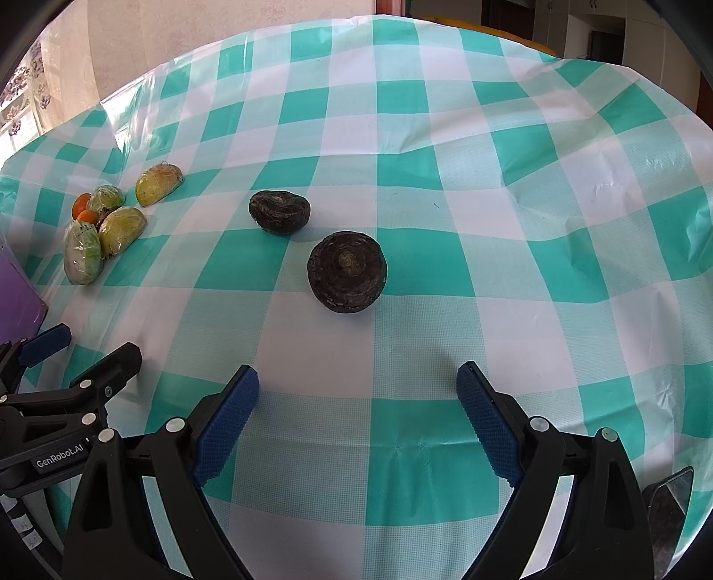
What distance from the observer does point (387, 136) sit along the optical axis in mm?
248

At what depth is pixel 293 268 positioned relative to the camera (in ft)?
0.53

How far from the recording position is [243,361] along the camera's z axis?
0.13 meters

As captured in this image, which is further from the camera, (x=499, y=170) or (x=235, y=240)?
(x=499, y=170)

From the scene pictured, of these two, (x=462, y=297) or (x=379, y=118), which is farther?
(x=379, y=118)

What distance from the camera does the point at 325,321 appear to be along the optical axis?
0.459 ft

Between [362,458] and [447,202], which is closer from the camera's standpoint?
[362,458]

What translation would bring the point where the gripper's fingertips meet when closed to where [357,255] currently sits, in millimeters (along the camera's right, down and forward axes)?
(-2, -56, 3)

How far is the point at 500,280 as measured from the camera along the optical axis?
6.10 inches

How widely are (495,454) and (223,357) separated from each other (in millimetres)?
129

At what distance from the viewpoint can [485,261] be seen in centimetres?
16.5

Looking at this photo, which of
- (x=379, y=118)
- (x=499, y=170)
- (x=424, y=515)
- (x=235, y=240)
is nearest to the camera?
(x=424, y=515)

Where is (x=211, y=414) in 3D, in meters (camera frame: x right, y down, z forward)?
(-0.046, 0.037, 0.072)

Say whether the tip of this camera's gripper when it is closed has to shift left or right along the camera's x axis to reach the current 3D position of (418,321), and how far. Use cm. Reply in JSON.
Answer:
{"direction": "right", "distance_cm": 3.0}

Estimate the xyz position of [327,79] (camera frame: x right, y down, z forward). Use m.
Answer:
(-0.039, -0.267, 0.259)

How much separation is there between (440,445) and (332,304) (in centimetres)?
8.2

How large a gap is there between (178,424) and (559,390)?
0.546 feet

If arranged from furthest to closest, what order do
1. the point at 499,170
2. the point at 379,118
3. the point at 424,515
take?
the point at 379,118
the point at 499,170
the point at 424,515

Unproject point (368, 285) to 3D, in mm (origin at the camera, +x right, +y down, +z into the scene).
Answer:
(5, -5, 130)

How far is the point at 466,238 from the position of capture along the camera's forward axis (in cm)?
17.8

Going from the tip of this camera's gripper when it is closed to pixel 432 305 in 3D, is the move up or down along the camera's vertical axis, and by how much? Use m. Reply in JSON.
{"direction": "up", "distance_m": 0.032}

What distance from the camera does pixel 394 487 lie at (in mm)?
91

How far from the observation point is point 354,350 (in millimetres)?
130

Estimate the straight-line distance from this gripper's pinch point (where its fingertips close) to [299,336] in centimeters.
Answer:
3.5

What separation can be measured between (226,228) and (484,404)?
20.3 centimetres

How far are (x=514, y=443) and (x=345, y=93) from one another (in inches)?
13.62

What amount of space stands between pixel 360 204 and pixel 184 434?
18.7 cm
